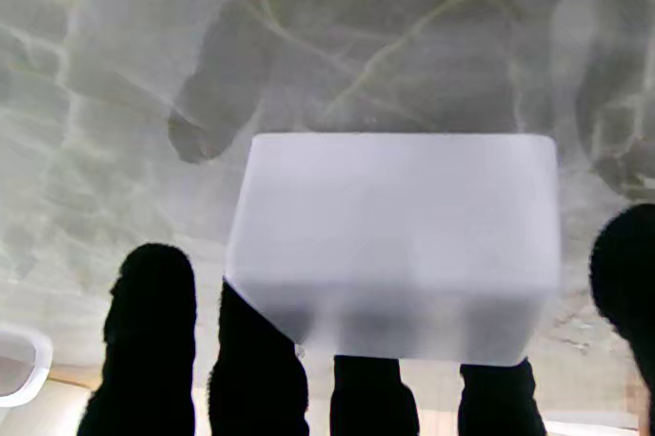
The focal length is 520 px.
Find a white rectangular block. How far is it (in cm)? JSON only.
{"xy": [393, 249], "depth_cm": 8.1}
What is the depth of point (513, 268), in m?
0.079
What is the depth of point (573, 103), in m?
0.083
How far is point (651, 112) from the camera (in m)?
0.083
